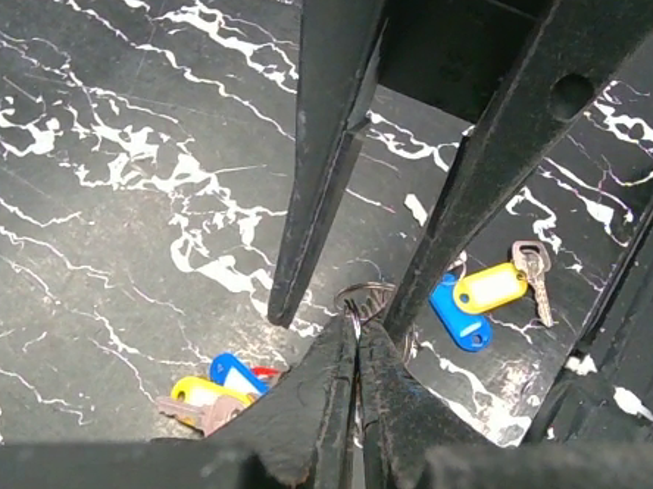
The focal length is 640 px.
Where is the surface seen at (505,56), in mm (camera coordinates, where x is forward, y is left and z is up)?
(129, -37, 39)

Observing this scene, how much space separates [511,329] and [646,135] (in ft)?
0.608

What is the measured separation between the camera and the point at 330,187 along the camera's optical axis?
0.144 metres

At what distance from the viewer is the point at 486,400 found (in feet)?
1.109

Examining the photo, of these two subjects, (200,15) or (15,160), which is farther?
(200,15)

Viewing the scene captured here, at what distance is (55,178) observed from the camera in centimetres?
36.6

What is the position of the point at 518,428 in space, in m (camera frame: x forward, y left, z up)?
(0.333, -0.103, -0.099)

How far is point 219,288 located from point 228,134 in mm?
100

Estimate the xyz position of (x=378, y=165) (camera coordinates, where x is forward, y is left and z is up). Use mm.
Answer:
(393, -33, 49)

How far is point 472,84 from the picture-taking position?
5.23 inches

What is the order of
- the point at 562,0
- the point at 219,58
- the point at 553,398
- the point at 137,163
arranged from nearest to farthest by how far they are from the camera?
the point at 562,0 → the point at 553,398 → the point at 137,163 → the point at 219,58

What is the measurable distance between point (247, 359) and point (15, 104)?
0.674 ft

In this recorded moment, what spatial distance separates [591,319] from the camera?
0.367 m

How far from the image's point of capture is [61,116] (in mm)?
383

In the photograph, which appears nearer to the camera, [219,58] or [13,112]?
[13,112]

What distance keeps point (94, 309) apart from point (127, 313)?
1.7 centimetres

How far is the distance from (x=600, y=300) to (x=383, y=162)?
15.6 cm

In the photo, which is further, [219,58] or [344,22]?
[219,58]

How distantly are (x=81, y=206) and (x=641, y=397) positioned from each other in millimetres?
334

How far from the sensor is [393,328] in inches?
6.12

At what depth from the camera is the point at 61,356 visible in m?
0.325

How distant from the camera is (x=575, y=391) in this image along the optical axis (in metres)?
0.349

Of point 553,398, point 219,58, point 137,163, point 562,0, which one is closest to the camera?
point 562,0
